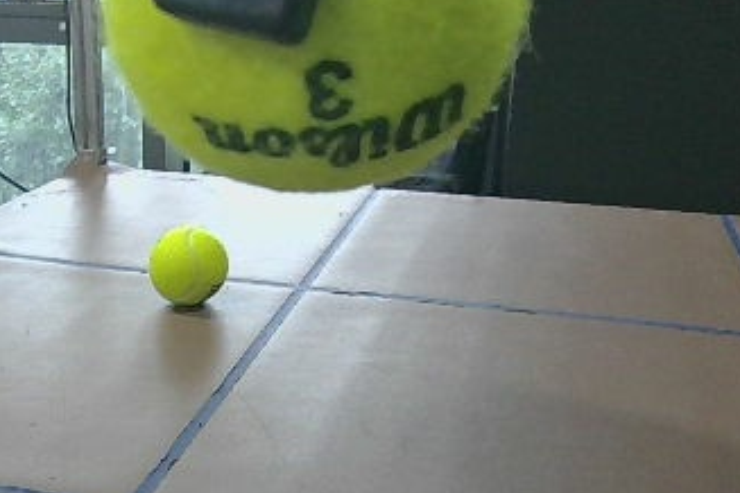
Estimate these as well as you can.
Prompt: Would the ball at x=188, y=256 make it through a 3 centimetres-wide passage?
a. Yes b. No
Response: b

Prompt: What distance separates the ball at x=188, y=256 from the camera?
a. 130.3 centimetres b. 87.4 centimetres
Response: b

